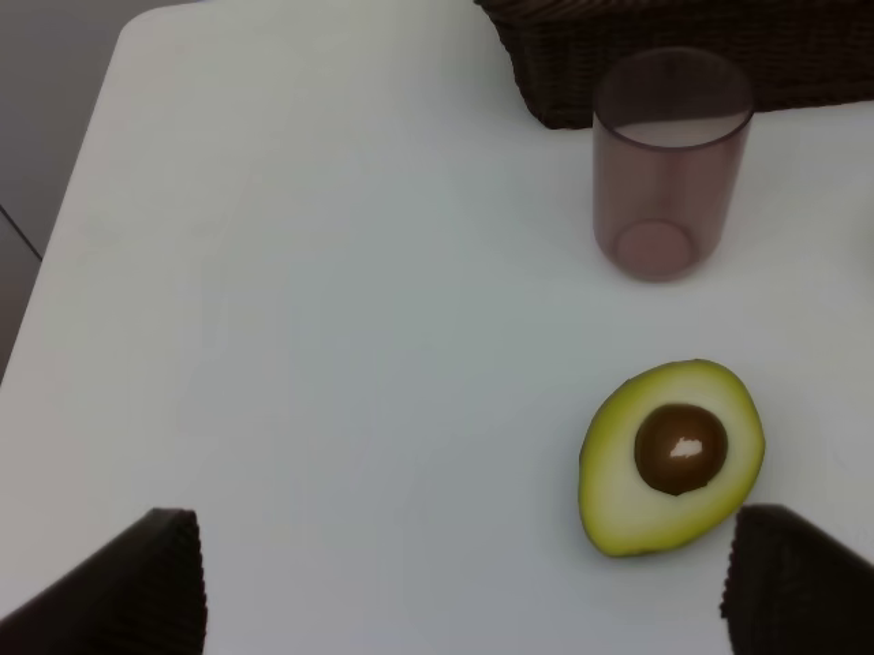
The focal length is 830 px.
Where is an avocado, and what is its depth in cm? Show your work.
Location: (672, 456)
Edges: (579, 492), (760, 420)
Apparent size = √((760 - 579)² + (492 - 420)²) = 195 px
Real size ≈ 7.0 cm
Depth = focal length · real size / apparent size = 830 · 7.0 / 195 = 29.8 cm
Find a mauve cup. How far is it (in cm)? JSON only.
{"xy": [672, 105], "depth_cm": 32.6}
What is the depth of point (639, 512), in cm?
29.0
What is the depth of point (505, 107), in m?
0.464
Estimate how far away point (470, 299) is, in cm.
39.2
